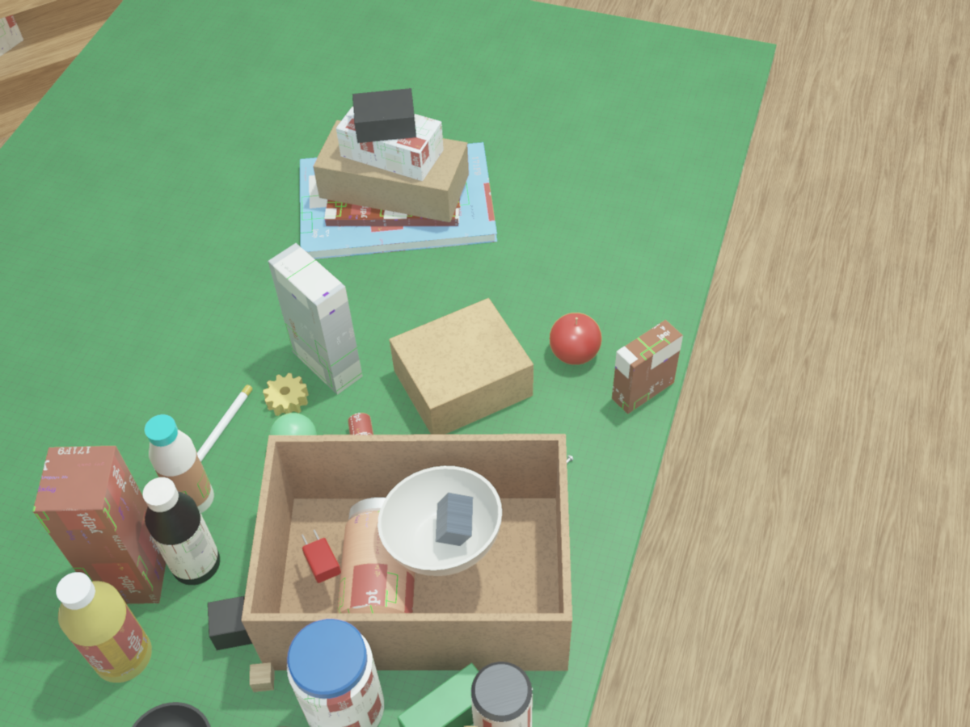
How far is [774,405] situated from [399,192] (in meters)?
0.992

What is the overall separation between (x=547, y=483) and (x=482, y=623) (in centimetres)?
21.9

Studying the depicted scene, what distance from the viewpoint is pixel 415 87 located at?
1.644 metres

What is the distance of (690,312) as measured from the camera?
4.541 ft

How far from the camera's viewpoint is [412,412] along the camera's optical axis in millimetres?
1308

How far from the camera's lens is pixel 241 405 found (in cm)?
131.6

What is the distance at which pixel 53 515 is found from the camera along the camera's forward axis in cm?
102.2

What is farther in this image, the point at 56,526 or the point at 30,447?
the point at 30,447

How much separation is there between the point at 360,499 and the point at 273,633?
0.218m

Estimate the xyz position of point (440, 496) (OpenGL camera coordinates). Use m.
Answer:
(-0.045, -0.136, -1.159)

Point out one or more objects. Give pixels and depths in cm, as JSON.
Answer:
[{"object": "bottle", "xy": [178, 460], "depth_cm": 115.4}, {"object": "box", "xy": [316, 317], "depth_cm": 121.7}]

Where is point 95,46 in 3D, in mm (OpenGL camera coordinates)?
(-589, 480, -1720)

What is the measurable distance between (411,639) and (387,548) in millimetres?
89

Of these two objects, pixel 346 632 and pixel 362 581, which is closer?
pixel 346 632

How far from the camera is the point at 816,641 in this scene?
184.2 centimetres

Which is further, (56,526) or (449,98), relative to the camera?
(449,98)

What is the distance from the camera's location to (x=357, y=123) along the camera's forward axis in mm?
1355

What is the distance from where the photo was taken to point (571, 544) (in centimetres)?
120.2
